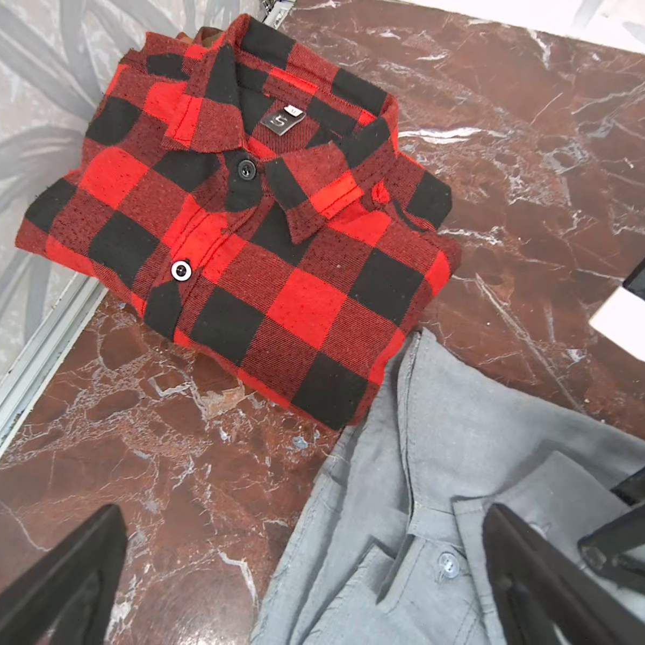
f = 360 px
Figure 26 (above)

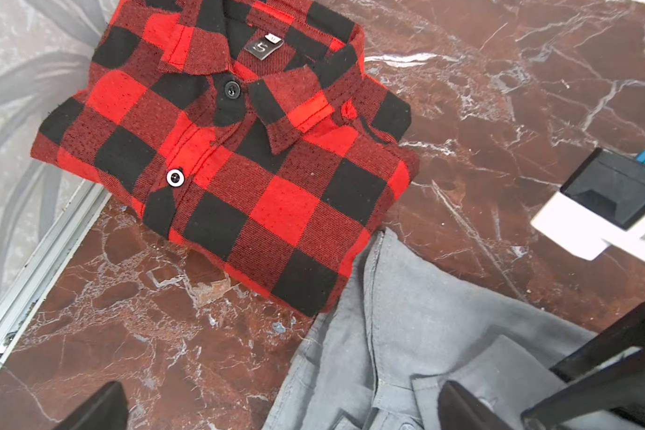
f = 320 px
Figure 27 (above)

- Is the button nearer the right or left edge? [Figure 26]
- Left.
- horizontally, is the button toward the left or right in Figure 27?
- Left.
